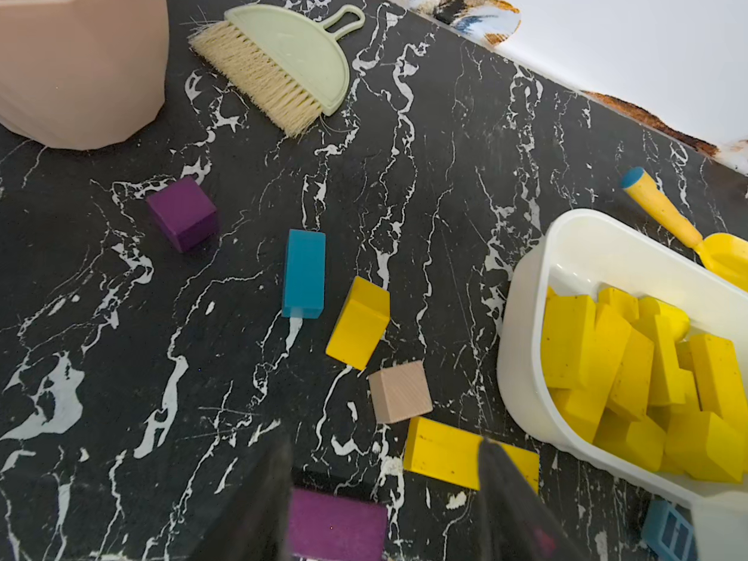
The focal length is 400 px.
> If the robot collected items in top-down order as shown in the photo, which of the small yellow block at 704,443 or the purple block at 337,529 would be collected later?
The purple block
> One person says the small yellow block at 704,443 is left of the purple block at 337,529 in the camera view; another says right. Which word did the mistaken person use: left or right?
Left
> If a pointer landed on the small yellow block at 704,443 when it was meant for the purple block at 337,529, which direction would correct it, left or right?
Left
